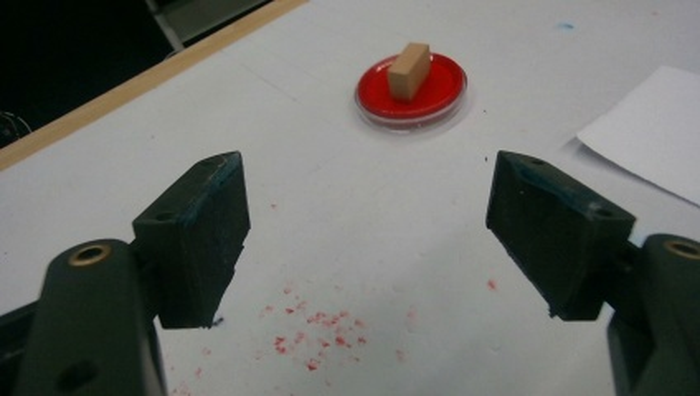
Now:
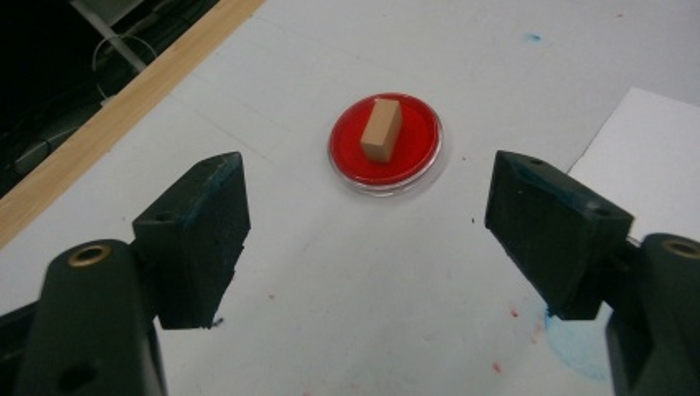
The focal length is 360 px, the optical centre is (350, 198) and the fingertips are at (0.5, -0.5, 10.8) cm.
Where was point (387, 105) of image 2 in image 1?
[416, 47]
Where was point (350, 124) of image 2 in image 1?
[380, 70]
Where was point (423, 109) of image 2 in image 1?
[451, 65]
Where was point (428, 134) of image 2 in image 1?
[452, 83]
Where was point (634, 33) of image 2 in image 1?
[667, 27]
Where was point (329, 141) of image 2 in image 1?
[357, 86]
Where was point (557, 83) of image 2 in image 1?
[585, 60]
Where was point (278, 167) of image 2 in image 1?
[305, 107]
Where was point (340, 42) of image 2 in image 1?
[383, 19]
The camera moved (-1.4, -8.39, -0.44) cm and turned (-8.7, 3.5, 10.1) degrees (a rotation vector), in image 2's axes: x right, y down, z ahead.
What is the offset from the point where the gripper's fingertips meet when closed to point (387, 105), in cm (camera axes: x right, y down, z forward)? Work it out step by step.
In image 1: (416, 47)
Lens distortion: small
With the camera's turn undone = (416, 47) rotated by (8.7, -3.5, -10.1) degrees = (364, -29)
Shift in y = -29 - 105 = -134 px
Pixels from centre = -29 - 198 = -227 px
Depth = (focal length × move down - pixels from centre × move ahead) / shift = (360 × (-8.39) - (-227) × (-0.44)) / (-134) = (-3020.4 - 99.88) / (-134) = -3120.28 / (-134) = 23.3 cm
Right of the camera = (x - centre x) × depth / focal length = (387 - 350) × 23.3 / 360 = 2.4 cm
Down from the camera = (y - centre y) × depth / focal length = (105 - 198) × 23.3 / 360 = -6.0 cm
From the fingertips = (right, down, depth) - fingertips = (2.4, -6.0, 23.3) - (0.5, -0.5, 10.8) = (1.9, -5.5, 12.5) cm
Between the fingers? no
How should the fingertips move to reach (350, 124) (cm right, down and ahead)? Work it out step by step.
In image 1: (380, 70)
Lens distortion: small
With the camera's turn undone = (380, 70) rotated by (8.7, -3.5, -10.1) degrees = (330, 3)
Shift in y = 3 - 124 = -121 px
Pixels from centre = 3 - 198 = -195 px
Depth = (focal length × move down - pixels from centre × move ahead) / shift = (360 × (-8.39) - (-195) × (-0.44)) / (-121) = (-3020.4 - 85.8) / (-121) = -3106.2 / (-121) = 25.7 cm
Right of the camera = (x - centre x) × depth / focal length = (350 - 350) × 25.7 / 360 = 0.0 cm
Down from the camera = (y - centre y) × depth / focal length = (124 - 198) × 25.7 / 360 = -5.3 cm
From the fingertips = (right, down, depth) - fingertips = (0.0, -5.3, 25.7) - (0.5, -0.5, 10.8) = (-0.5, -4.8, 14.9) cm
Between the fingers? no
